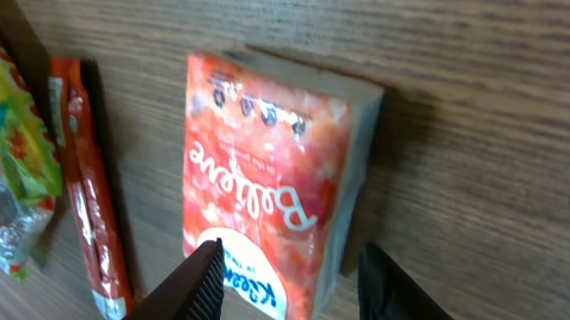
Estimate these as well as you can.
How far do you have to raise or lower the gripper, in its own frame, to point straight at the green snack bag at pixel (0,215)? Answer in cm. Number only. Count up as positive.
-7.7
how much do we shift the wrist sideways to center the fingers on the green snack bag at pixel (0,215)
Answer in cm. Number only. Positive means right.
-17.3
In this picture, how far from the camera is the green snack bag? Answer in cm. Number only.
22.8
